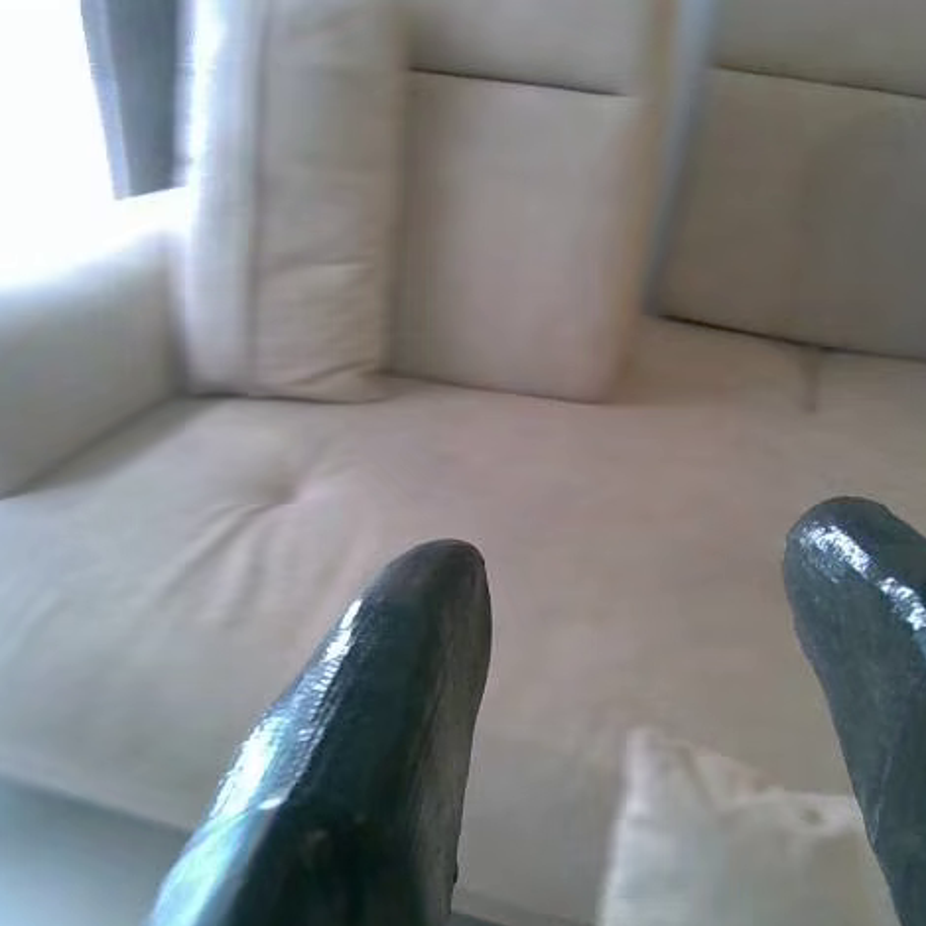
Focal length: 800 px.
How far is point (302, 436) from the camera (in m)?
0.909
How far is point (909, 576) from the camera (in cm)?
7.7
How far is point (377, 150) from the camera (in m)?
0.929
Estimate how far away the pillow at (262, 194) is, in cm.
92.9
